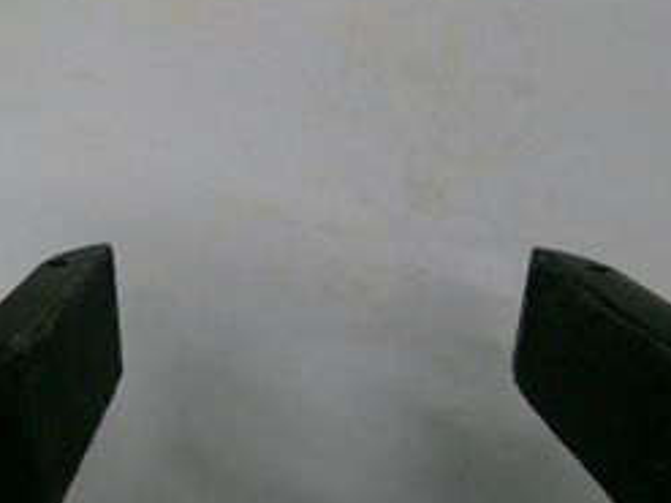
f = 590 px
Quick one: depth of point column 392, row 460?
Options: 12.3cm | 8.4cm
12.3cm
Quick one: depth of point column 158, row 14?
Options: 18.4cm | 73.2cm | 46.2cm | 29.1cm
18.4cm
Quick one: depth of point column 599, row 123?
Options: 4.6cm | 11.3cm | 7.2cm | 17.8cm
17.8cm
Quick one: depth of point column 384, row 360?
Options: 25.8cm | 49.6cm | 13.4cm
13.4cm
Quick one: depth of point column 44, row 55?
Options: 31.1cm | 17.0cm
17.0cm
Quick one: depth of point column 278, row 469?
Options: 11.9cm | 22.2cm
11.9cm
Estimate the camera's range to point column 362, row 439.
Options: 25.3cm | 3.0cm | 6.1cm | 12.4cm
12.4cm
